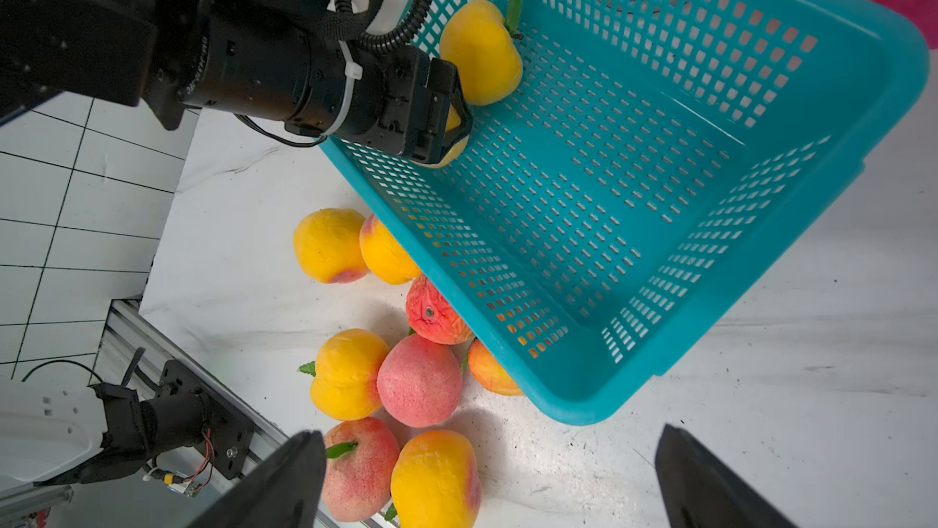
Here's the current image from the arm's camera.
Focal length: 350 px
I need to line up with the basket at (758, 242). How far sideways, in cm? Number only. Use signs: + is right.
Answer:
13.7
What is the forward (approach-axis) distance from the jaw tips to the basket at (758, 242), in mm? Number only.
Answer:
102
